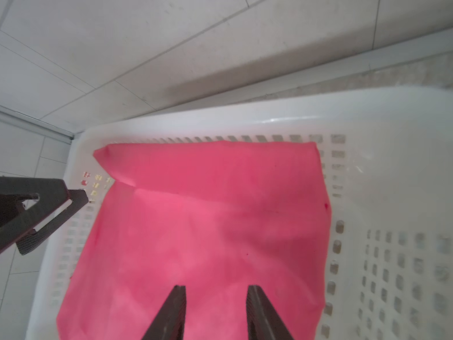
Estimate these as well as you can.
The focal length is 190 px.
Q: How far apart sideways are the gripper tips and the basket @ (409, 144), and in what direction? No need to be exact.
A: 8 cm to the right
Q: how about the basket @ (409, 144), up or down from the gripper's centerline in the gripper cam?
A: up
